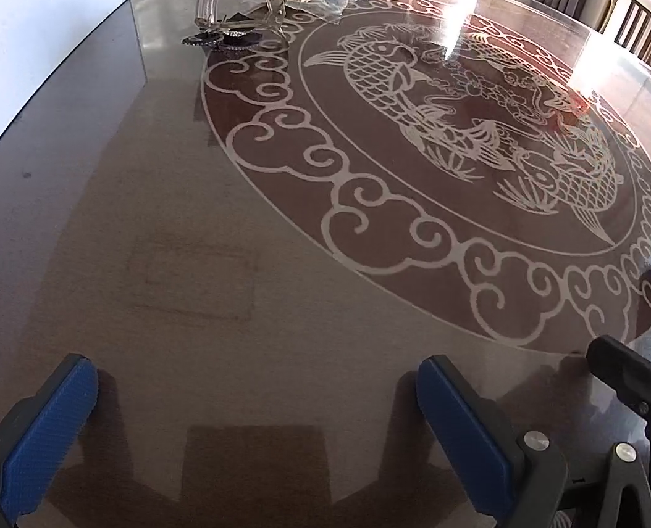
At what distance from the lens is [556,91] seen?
9.76 inches

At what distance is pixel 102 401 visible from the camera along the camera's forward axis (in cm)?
9.9

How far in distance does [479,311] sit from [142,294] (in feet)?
0.41

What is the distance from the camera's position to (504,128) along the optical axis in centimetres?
20.0

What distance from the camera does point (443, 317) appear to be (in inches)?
5.25

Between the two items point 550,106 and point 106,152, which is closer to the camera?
point 106,152

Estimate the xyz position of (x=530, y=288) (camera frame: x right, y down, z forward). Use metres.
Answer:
(0.089, 0.011, 0.146)

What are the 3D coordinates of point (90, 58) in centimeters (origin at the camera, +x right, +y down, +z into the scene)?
(-14.8, -13.6, 18.6)

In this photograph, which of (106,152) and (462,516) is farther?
(106,152)

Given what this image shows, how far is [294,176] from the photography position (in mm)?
154

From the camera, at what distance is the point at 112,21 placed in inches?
8.46

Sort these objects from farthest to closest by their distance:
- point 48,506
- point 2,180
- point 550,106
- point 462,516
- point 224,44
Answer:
1. point 550,106
2. point 224,44
3. point 2,180
4. point 462,516
5. point 48,506

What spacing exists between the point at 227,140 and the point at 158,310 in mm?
84

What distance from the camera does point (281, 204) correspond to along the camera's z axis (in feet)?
0.48

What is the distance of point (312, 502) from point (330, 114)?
0.543ft

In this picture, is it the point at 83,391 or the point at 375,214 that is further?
the point at 375,214

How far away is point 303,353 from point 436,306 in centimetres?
5.2

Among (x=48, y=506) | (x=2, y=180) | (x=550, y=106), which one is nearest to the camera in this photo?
(x=48, y=506)

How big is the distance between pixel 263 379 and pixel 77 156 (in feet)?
0.43

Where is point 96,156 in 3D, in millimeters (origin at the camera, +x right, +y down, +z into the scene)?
(-103, -50, 146)

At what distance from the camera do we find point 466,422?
0.278ft

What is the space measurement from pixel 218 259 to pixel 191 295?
0.65 inches

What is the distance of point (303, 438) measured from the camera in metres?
0.11
